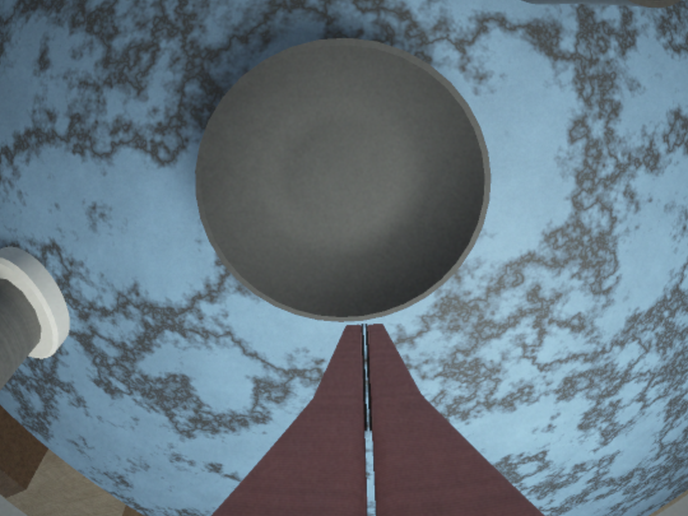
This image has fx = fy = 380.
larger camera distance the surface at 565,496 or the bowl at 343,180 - the surface at 565,496
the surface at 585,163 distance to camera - 18.2 cm
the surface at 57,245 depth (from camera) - 20.4 cm
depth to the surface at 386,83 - 15.4 cm
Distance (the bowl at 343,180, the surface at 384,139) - 2.9 cm
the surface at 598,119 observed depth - 17.0 cm
